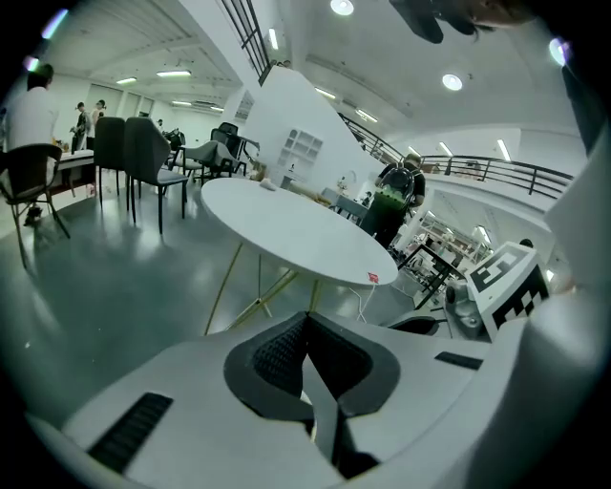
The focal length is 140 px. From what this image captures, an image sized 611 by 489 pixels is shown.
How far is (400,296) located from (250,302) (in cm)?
197.8

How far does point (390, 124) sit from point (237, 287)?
955.5 cm

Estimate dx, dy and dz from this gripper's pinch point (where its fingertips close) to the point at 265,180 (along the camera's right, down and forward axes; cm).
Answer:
(-13.3, -24.4, 32.0)

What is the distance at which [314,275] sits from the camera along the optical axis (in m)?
0.16

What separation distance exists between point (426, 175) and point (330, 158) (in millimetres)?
3330

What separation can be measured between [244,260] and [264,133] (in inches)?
158.55

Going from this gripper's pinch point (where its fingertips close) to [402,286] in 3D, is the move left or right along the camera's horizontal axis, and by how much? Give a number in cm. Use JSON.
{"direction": "right", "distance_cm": 164.0}

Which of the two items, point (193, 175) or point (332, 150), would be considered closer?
point (193, 175)

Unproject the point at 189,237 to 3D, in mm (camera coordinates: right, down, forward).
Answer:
(-978, -32, 1029)

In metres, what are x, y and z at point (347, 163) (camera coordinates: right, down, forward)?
(1.295, -2.365, 4.013)

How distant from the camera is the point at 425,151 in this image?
5.69 meters

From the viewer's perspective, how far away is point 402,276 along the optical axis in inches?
101.86

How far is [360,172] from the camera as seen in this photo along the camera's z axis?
4.17m

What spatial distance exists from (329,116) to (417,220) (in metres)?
4.04

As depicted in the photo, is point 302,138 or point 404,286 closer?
point 404,286

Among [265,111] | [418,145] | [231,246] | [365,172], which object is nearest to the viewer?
[231,246]

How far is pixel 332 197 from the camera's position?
1.84 m

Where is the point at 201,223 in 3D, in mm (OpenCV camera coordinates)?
(-1050, -184, 1280)

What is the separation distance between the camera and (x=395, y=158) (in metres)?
5.40

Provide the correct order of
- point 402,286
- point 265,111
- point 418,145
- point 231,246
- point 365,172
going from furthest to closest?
1. point 418,145
2. point 365,172
3. point 265,111
4. point 402,286
5. point 231,246

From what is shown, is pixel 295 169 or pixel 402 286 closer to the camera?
pixel 402 286

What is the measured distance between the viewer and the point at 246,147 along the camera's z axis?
2696mm

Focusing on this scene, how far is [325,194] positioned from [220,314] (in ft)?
6.78

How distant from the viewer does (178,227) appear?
1044 mm

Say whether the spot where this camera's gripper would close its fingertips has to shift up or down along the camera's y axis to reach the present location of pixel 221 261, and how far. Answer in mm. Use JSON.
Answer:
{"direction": "down", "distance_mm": 98}

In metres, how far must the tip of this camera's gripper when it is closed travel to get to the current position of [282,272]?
1.16

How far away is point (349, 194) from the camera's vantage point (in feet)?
14.51
